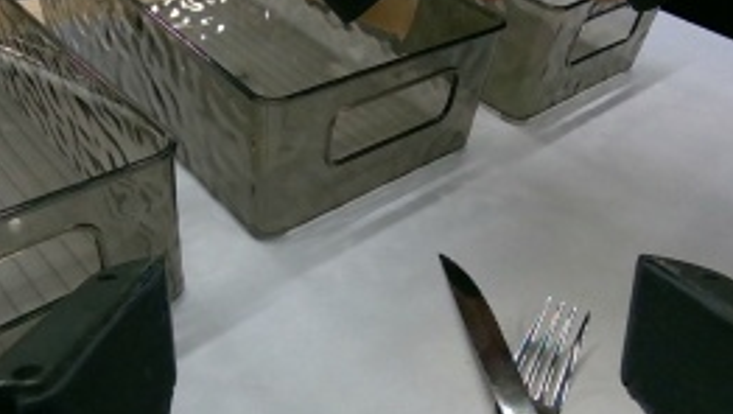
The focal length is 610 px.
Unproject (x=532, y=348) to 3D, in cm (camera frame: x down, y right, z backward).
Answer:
(6.0, 7.0, -25.6)

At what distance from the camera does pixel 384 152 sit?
307 mm

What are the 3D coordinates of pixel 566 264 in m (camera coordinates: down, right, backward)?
(0.028, 0.098, -0.299)

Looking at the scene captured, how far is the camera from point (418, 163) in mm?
336

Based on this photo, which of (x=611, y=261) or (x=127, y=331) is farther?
(x=611, y=261)

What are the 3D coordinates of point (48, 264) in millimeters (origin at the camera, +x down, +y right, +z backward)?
(25, -136, -254)

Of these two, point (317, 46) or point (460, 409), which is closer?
point (460, 409)

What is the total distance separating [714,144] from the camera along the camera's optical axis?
405 millimetres

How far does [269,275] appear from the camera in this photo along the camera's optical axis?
0.268 metres

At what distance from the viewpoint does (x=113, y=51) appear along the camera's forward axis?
32.9 centimetres

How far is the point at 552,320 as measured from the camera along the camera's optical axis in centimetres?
26.8

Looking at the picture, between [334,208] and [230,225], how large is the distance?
52mm

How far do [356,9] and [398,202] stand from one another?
9.7cm

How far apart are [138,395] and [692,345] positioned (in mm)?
75

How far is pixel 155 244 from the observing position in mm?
223

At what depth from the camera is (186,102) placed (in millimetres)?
285

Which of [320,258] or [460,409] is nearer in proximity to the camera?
[460,409]

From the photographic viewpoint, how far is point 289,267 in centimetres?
27.3

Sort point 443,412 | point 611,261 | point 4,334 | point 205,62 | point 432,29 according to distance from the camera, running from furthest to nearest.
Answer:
point 432,29 → point 611,261 → point 205,62 → point 443,412 → point 4,334

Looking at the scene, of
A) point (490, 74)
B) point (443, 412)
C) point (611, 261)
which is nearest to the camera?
point (443, 412)

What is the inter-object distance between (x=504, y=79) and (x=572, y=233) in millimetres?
116

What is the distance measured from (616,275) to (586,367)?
64mm

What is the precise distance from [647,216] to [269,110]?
0.723 feet
